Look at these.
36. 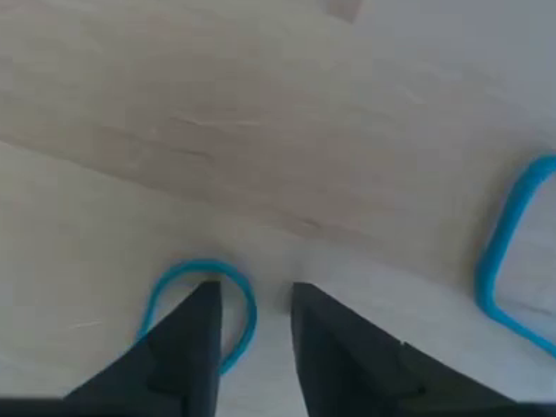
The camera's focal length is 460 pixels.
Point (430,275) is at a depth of 11 cm.
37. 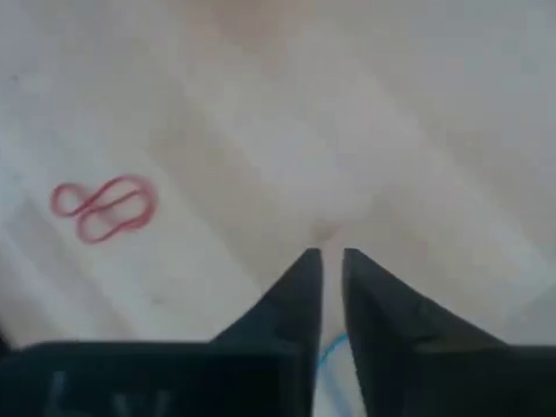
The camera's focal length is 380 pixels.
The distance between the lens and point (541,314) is 20 cm.
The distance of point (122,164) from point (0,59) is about 13 cm.
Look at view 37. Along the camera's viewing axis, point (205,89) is 25 cm out.
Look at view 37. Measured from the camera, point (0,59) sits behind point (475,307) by 8 cm.
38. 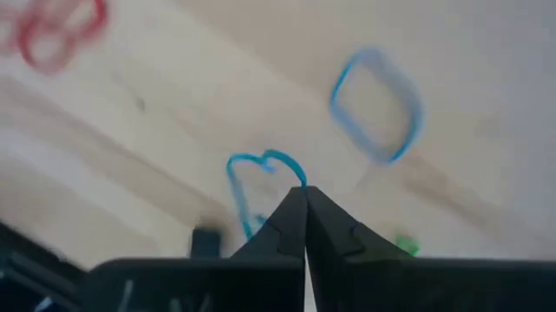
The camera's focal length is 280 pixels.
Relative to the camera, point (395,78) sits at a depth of 17 cm.
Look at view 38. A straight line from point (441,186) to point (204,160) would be 15 cm long.
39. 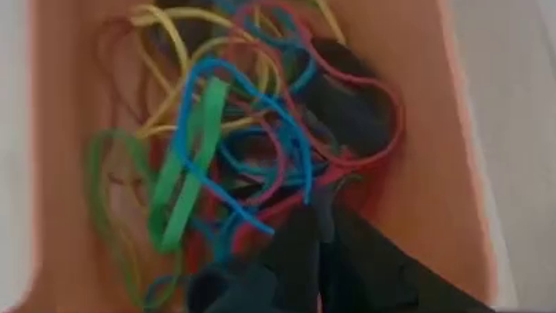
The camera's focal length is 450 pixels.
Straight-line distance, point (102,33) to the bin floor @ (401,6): 13 cm.
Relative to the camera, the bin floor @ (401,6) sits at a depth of 16 cm.
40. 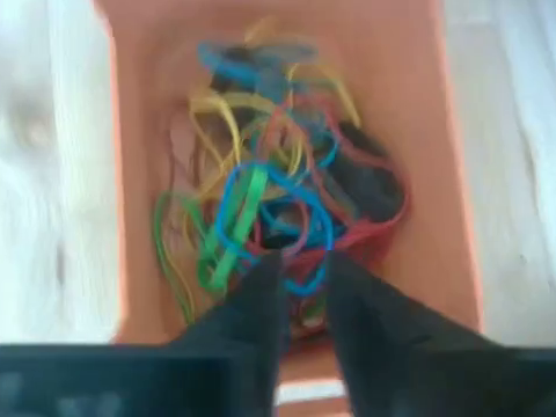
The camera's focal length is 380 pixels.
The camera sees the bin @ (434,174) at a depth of 16 cm.
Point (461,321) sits 15 cm from the camera.
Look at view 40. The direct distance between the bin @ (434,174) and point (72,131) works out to 19 cm.
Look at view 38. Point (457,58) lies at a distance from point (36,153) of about 27 cm.
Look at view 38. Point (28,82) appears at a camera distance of 18 cm.
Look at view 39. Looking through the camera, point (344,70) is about 18 cm away.
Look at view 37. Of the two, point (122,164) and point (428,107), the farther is point (122,164).
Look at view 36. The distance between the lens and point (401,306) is 11 cm.
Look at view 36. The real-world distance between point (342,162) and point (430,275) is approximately 4 cm.
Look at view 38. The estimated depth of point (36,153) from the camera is 18 cm.
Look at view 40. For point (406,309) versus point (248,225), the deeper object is point (248,225).
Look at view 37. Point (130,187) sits 26 cm from the camera.
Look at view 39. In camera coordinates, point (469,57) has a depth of 23 cm.
